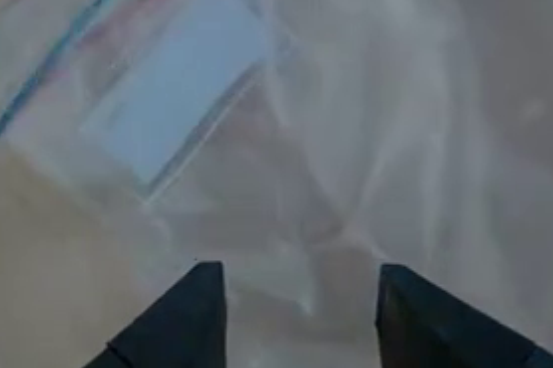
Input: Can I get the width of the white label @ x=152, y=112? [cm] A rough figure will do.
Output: 2
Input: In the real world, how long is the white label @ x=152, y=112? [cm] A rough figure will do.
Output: 5
